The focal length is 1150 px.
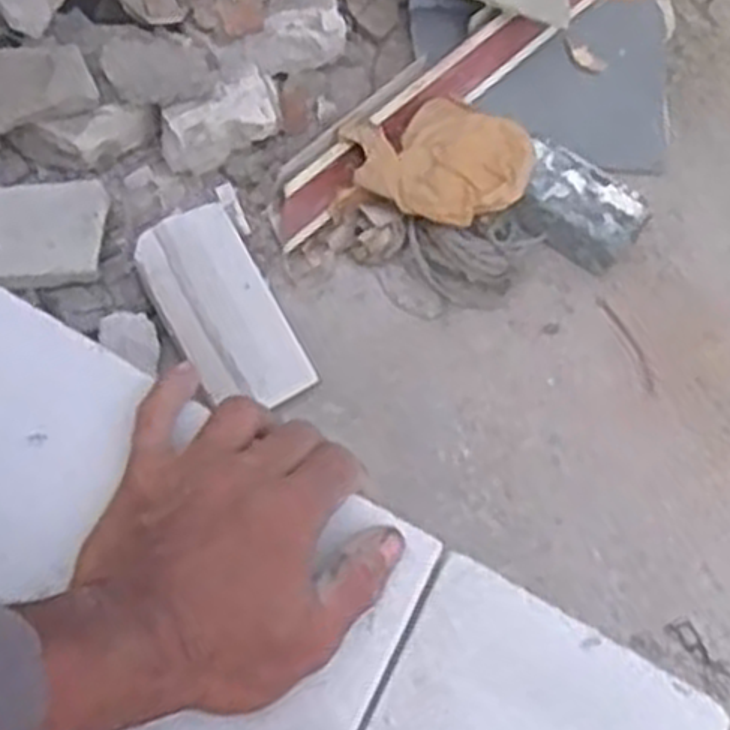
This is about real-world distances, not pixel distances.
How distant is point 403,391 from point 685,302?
11.83 inches

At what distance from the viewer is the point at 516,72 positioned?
1.223m

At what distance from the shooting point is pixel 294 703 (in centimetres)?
50.1

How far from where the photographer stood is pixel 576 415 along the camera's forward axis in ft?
3.685

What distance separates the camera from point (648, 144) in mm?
1225

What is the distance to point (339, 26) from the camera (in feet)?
3.843

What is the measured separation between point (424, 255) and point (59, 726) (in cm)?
76.2

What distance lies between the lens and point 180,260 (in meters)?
1.061

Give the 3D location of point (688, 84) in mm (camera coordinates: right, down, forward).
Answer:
(356, -309, 1257)

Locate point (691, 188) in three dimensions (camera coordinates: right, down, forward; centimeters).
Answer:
(34.3, -18.9, 122.0)

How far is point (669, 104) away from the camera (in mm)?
1243

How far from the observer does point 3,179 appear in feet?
3.728

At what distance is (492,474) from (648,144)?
401mm

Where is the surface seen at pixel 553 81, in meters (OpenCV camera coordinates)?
(0.206, -0.308, 1.234)

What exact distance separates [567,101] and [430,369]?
34.2cm

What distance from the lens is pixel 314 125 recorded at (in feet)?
3.930
